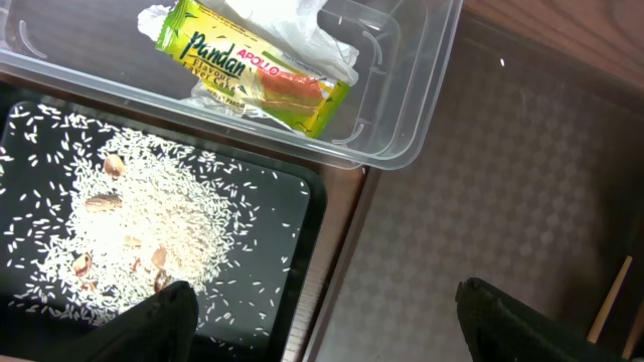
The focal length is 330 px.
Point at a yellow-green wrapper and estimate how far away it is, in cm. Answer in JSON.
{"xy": [252, 75], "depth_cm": 24.7}
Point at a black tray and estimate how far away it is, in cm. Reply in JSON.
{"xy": [30, 330], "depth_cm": 26.7}
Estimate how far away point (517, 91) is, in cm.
30.9
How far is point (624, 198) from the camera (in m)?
0.328
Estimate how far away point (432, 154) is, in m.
0.302
